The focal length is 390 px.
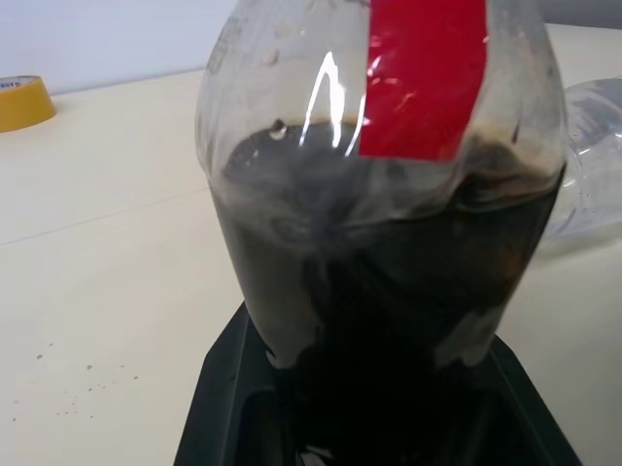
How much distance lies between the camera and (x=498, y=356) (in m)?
0.073

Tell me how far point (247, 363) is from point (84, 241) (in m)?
0.213

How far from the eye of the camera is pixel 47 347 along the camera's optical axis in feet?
0.548

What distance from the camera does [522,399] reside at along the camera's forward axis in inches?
2.56

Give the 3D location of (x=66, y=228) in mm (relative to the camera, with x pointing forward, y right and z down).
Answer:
(247, -160, -4)

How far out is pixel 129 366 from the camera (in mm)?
154

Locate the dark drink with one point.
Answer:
[390, 291]

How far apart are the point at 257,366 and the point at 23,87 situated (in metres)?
0.501

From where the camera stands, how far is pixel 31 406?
143 mm

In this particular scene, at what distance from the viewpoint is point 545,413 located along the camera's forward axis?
64mm

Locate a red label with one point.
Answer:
(425, 72)

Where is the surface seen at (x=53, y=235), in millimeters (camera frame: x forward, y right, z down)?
(241, -165, 0)

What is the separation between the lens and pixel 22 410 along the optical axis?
0.142 metres

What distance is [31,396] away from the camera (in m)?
0.146
